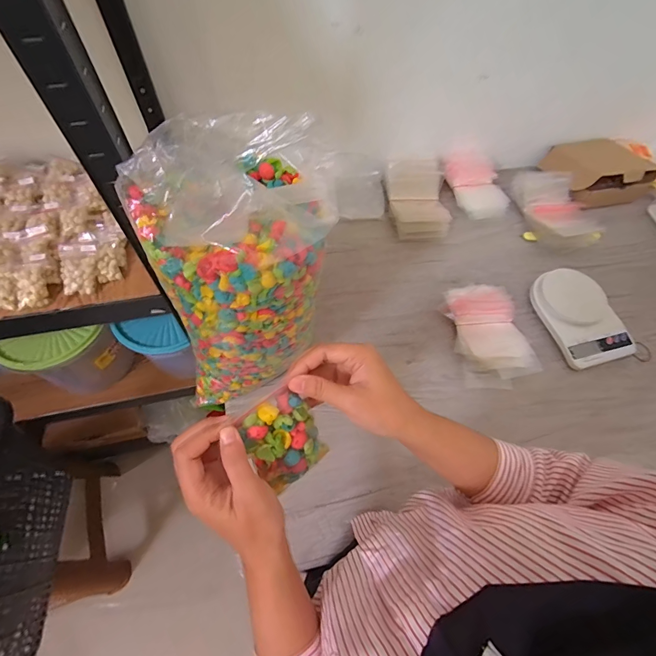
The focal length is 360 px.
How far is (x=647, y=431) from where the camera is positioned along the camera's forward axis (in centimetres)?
57.0

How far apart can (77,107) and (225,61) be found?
14.36 inches

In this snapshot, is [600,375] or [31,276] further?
[600,375]

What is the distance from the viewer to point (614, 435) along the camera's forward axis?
56.9 centimetres

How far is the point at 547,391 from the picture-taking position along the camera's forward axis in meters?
0.585

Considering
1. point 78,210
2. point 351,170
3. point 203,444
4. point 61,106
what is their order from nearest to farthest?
point 203,444 < point 61,106 < point 78,210 < point 351,170

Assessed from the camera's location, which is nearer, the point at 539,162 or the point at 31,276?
the point at 31,276

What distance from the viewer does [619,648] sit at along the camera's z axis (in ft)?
0.479

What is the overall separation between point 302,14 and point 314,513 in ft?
2.381

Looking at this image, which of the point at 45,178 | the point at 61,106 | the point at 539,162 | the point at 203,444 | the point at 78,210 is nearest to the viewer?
the point at 203,444

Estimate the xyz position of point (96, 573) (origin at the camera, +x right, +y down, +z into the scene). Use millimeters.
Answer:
(-607, 643, 946)

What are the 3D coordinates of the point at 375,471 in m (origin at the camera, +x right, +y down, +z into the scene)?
(0.067, 0.200, 0.505)

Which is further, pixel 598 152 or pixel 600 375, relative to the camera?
pixel 598 152

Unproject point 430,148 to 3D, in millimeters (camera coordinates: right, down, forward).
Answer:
(213, -371, 746)

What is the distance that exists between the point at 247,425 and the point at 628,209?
0.949m

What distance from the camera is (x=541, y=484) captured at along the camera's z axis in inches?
12.25

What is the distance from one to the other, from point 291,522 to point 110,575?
87.3 centimetres

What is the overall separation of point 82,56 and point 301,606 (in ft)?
1.541

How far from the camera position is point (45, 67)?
26.9cm

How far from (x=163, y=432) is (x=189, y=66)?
2.947 ft

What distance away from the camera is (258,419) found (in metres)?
0.276

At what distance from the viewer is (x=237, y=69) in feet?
1.898

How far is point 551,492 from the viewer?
0.309m
